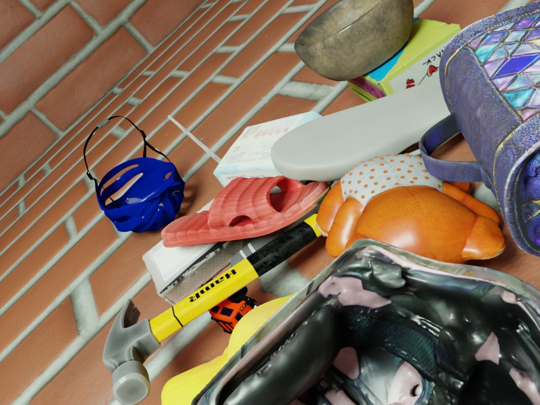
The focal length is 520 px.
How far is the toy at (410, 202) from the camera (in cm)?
48.6
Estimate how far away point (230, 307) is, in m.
0.59
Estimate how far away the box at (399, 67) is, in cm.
73.1
